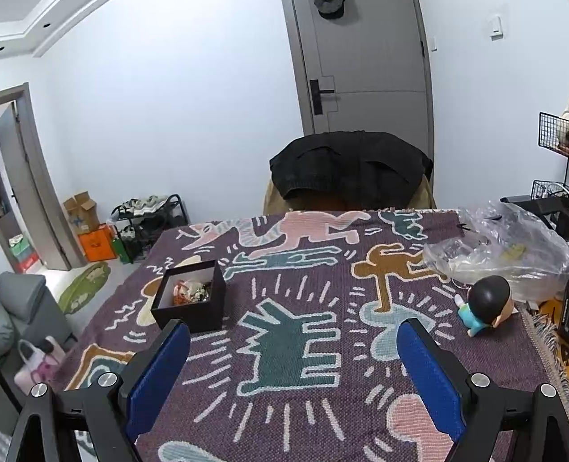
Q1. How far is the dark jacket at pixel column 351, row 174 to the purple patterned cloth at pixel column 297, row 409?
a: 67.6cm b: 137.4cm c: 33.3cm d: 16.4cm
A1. a: 67.6cm

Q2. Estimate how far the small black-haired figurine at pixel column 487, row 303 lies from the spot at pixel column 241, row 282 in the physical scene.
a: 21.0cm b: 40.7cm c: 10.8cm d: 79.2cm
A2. b: 40.7cm

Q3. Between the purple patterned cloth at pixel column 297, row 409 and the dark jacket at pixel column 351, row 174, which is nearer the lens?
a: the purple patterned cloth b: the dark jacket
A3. a: the purple patterned cloth

